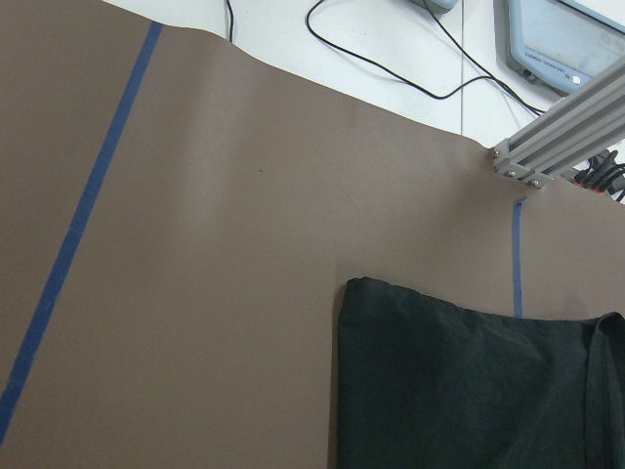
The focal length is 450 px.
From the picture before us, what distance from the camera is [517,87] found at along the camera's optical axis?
74.0 cm

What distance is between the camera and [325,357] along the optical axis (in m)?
0.362

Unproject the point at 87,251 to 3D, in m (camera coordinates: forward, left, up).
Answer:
(0.324, 0.161, -0.010)

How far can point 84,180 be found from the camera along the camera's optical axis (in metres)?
0.340

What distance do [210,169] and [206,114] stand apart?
5.3cm

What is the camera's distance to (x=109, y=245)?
0.331m

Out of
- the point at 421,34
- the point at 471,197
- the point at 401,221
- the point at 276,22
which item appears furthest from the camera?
the point at 421,34

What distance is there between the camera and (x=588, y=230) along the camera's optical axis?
0.525 metres

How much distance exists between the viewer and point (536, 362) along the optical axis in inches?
16.63

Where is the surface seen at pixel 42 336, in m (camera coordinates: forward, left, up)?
(0.296, 0.177, -0.065)

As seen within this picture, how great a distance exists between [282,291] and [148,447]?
14.4 cm

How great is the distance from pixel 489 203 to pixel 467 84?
0.300 m

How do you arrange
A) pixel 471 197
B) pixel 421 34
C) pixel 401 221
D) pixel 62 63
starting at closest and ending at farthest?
1. pixel 62 63
2. pixel 401 221
3. pixel 471 197
4. pixel 421 34

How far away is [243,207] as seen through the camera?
38.0cm

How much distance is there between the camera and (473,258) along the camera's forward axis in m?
0.450

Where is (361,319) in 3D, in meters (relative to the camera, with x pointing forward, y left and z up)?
(0.379, -0.041, -0.068)

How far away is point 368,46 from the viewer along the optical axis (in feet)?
2.138

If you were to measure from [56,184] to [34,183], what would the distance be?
0.045 ft

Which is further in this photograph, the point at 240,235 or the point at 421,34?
the point at 421,34

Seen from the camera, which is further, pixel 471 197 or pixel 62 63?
pixel 471 197

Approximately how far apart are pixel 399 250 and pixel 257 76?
0.212 metres

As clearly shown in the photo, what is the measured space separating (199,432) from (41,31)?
339mm

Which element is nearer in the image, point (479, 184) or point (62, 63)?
point (62, 63)
